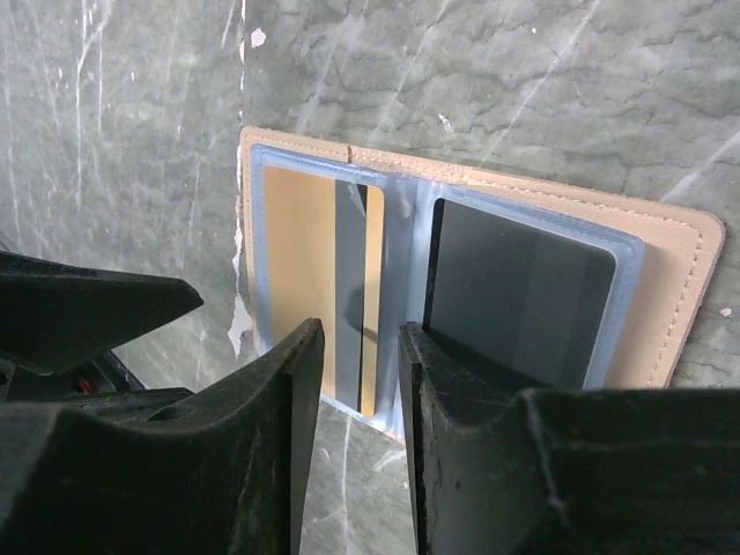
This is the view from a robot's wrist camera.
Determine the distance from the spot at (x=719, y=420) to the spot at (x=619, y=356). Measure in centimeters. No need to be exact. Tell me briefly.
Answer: Close to 9 cm.
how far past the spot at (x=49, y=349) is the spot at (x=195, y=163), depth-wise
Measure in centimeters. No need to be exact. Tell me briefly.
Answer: by 4 cm
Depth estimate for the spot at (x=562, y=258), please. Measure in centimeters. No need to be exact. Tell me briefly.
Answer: Approximately 10 cm.
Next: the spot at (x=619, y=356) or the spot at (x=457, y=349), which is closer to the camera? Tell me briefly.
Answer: The spot at (x=619, y=356) is nearer the lens.
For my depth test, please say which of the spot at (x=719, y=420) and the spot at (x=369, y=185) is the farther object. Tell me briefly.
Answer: The spot at (x=369, y=185).
